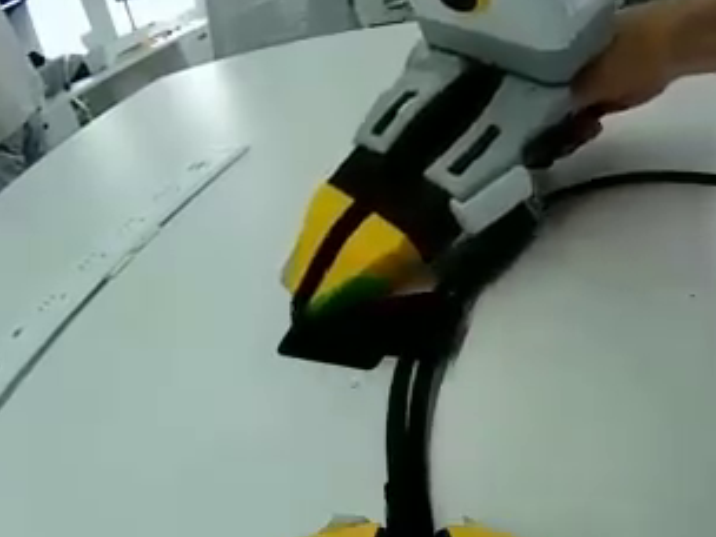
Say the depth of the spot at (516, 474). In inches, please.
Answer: 5.0
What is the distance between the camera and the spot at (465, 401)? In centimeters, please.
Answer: 15.3
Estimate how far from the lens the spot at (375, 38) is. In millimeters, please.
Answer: 647
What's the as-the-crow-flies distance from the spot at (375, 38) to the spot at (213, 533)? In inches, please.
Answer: 25.8
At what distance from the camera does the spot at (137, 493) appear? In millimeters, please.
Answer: 157
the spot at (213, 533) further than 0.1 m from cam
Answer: yes
